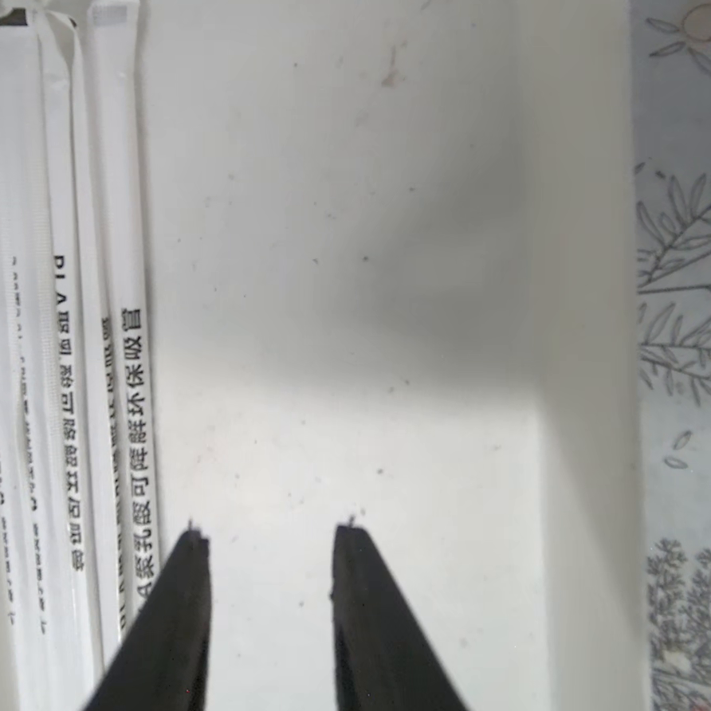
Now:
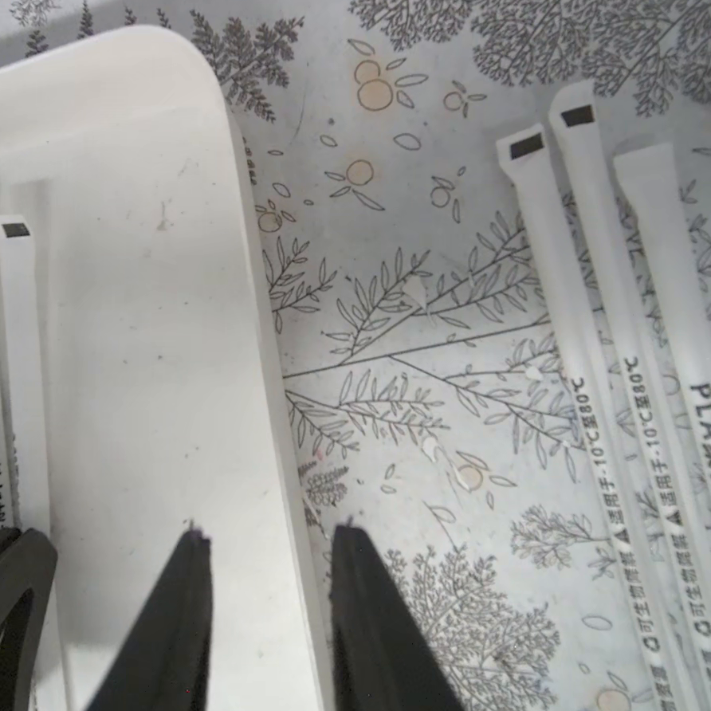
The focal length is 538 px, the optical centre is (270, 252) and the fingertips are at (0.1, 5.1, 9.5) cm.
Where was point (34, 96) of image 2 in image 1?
out of view
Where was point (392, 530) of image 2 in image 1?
[672, 515]
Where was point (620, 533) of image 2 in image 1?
out of view
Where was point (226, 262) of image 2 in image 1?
[482, 139]
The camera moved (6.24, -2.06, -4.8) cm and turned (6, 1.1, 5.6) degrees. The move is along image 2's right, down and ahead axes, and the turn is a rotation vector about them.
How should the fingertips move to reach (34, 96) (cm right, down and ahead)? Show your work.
In image 1: out of view, so can't triangulate
Depth by eye ≈ 18.0 cm
Right of the camera ≈ -7.9 cm
Down from the camera ≈ -4.9 cm
Offset = (right, down, depth) - fingertips = (-7.9, -4.9, 18.0) - (0.1, 5.1, 9.5) = (-8.0, -10.0, 8.5) cm
Between the fingers? no
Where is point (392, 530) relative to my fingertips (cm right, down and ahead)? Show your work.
In image 1: (672, 515)
Lens distortion: small
With the camera's turn undone = (672, 515) rotated by (-6, -1.1, -5.6) degrees = (705, 541)
Shift in x = 705 - 392 = 313 px
Pixels from centre = 705 - 270 = 435 px
Depth = (focal length * move right - pixels from centre * move ahead) / shift = (538 * 6.24 - 435 * (-4.8)) / 313 = (3357.12 - (-2088)) / 313 = 5445.12 / 313 = 17.4 cm
Right of the camera ≈ 3.9 cm
Down from the camera ≈ 8.4 cm
Offset = (right, down, depth) - fingertips = (3.9, 8.4, 17.4) - (0.1, 5.1, 9.5) = (3.8, 3.3, 7.9) cm
Between the fingers? no
